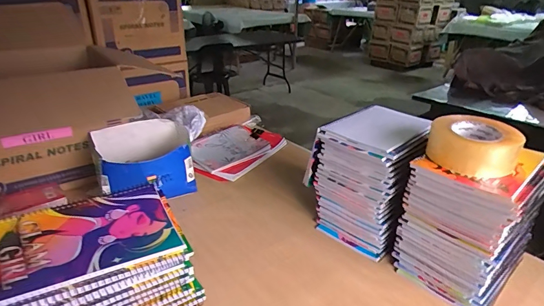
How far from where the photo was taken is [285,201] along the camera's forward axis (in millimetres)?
946

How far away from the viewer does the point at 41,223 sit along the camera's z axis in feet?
1.455

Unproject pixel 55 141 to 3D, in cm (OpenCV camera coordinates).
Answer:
(-52.4, -2.7, 87.0)

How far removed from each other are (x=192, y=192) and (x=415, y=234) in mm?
554

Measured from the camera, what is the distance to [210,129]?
1.305 meters

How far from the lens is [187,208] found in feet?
2.921

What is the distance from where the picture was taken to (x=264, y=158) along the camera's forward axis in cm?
113.0

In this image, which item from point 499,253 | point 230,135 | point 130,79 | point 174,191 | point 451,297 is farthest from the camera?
point 130,79

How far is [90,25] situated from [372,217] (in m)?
1.218

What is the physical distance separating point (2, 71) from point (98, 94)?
260 millimetres

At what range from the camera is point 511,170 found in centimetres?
55.9

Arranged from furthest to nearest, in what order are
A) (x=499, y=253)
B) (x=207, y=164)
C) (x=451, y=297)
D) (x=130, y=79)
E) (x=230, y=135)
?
(x=130, y=79) → (x=230, y=135) → (x=207, y=164) → (x=451, y=297) → (x=499, y=253)

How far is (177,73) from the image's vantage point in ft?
5.419

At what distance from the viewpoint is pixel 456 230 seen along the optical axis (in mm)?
583

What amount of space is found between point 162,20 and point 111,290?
1405 mm

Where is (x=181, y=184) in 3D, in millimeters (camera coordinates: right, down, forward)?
(-230, 82, 917)

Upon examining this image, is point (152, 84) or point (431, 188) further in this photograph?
point (152, 84)

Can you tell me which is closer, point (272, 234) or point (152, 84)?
point (272, 234)

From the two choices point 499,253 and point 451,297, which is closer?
point 499,253

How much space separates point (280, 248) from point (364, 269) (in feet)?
0.558

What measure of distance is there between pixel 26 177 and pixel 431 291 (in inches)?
36.75

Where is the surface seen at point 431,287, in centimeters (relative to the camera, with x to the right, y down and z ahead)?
(28.6, 24.2, 64.6)

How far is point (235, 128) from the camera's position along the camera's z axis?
48.85 inches
